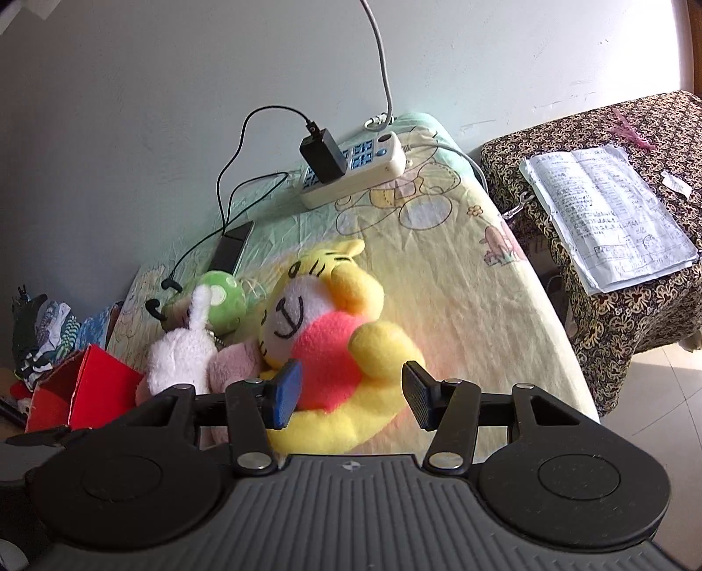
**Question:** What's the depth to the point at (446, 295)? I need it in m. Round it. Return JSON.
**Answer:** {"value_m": 0.29}

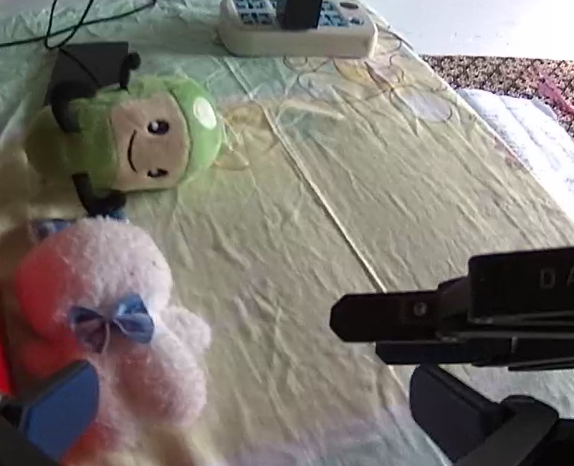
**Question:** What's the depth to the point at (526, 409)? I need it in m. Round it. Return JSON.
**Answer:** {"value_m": 0.09}

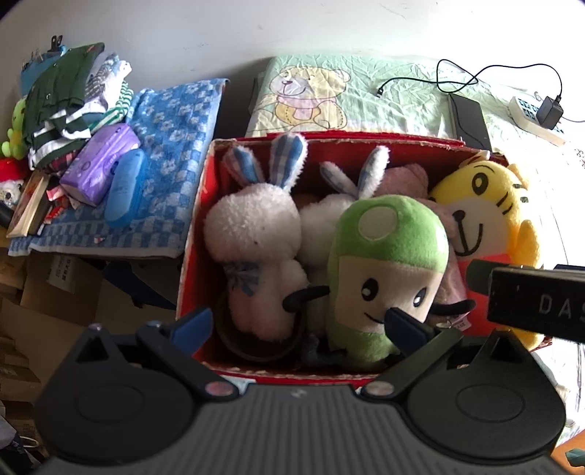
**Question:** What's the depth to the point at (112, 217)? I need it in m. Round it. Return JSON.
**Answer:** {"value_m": 0.34}

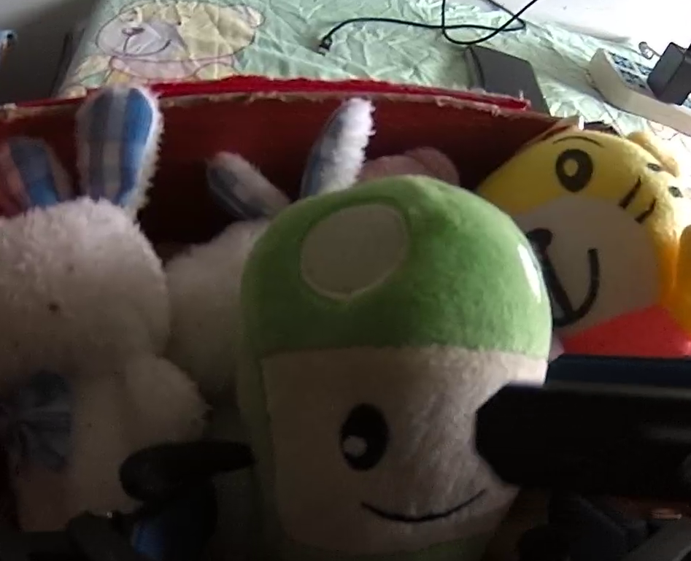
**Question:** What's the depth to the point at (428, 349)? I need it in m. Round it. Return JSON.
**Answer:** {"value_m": 0.11}

